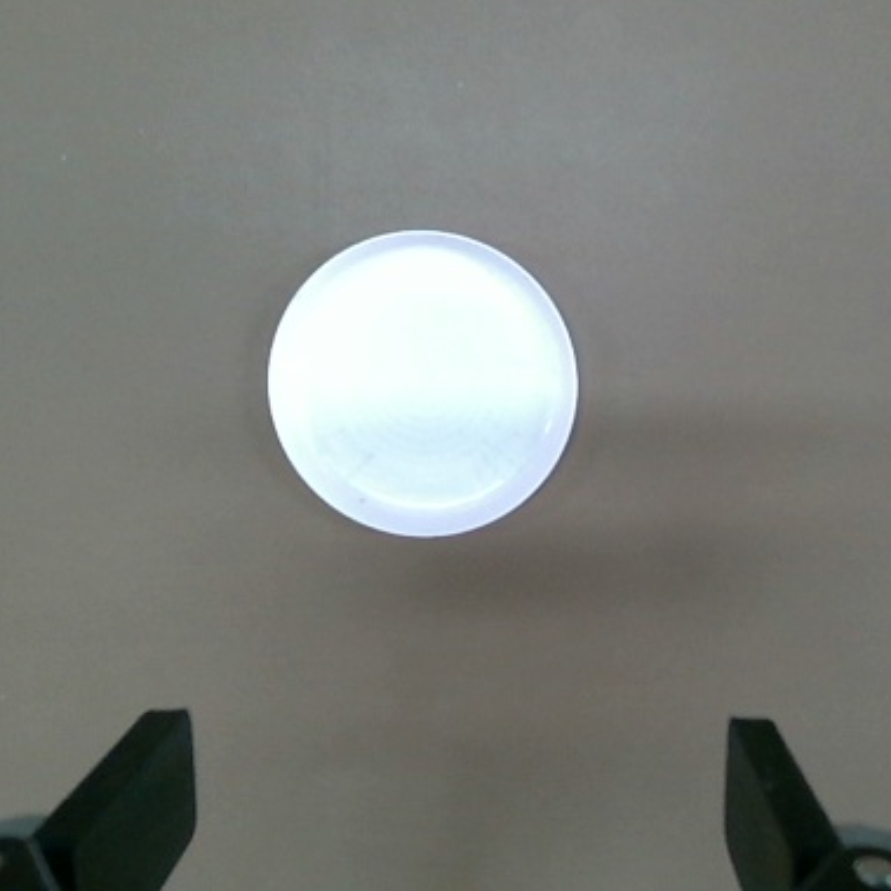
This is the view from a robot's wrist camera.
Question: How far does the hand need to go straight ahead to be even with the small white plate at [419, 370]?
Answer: 39.9 centimeters

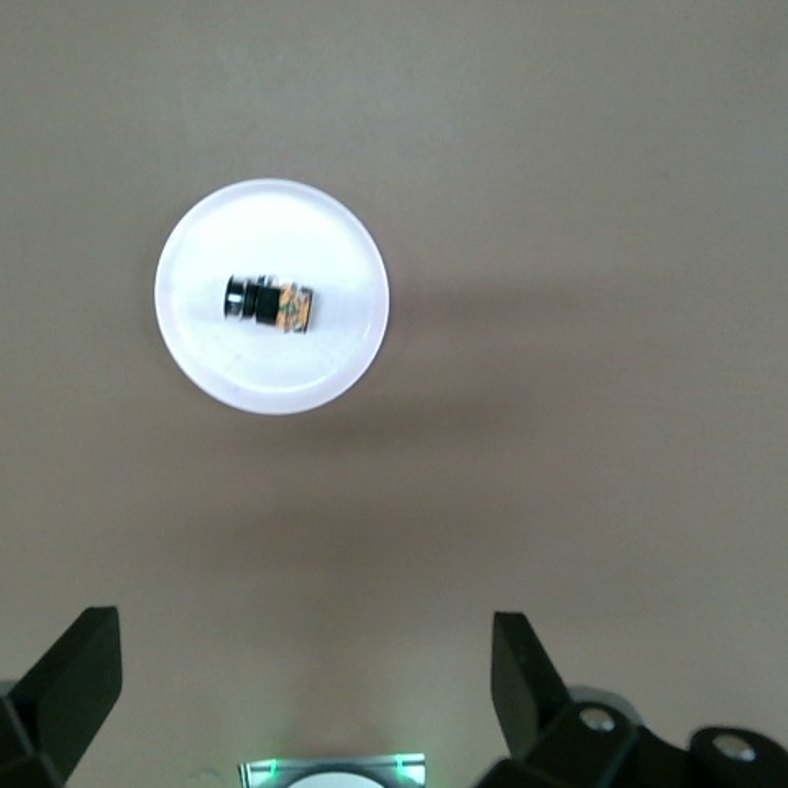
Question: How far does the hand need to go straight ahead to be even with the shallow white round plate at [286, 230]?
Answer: 35.3 centimeters

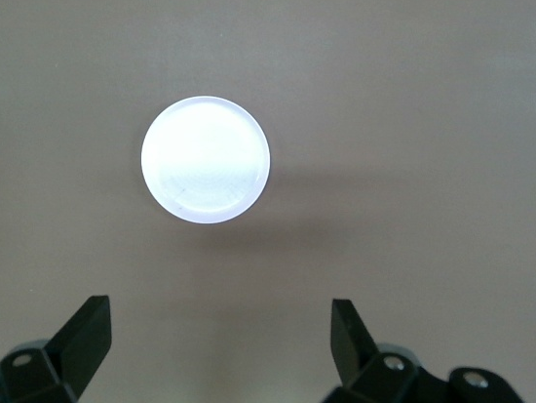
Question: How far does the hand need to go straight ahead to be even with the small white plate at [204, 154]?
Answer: 39.7 centimeters

